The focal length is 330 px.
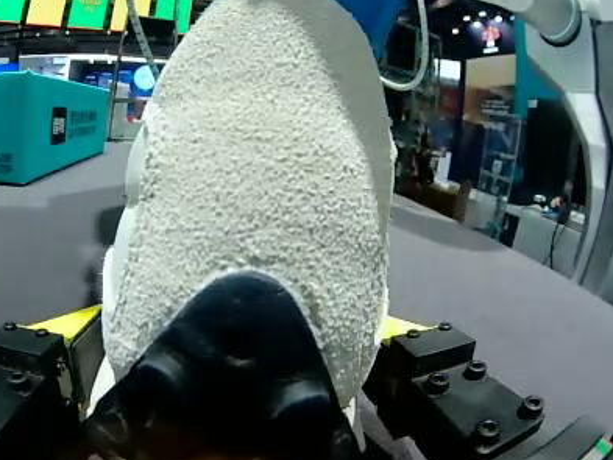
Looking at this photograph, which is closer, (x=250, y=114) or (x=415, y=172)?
(x=250, y=114)

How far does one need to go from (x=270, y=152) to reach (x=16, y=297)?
16.1cm

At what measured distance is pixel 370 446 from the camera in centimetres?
9.5

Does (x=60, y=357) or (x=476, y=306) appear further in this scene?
(x=476, y=306)

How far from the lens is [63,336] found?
0.211 feet

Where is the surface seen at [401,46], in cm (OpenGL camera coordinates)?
(90.0, 154.7, -247.9)

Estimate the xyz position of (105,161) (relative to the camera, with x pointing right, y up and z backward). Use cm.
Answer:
(-36.4, 12.1, -51.3)

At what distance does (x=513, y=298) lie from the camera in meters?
0.236

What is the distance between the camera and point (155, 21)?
185.5cm

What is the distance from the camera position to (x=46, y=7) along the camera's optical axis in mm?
3348

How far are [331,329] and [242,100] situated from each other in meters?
0.046

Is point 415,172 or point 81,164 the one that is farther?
point 415,172

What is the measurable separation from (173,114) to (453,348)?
84mm

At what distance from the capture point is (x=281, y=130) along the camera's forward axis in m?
0.060

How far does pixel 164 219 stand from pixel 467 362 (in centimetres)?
8.1

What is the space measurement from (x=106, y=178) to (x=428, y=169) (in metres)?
3.075

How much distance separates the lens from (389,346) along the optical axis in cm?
8.2

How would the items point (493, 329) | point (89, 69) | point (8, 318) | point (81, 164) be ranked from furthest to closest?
point (89, 69)
point (81, 164)
point (493, 329)
point (8, 318)

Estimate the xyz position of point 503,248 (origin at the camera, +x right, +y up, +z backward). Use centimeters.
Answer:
(26.8, -3.2, -39.0)

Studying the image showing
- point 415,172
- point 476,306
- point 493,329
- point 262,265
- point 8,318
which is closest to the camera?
point 262,265

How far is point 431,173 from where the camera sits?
311.7 centimetres

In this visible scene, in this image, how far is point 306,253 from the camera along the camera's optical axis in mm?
59
